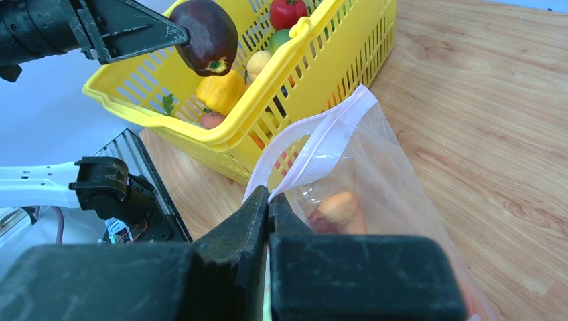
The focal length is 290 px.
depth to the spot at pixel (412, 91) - 49 cm
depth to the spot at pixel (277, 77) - 27 cm
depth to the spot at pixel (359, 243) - 3 cm
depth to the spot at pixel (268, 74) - 26 cm
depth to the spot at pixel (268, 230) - 11 cm
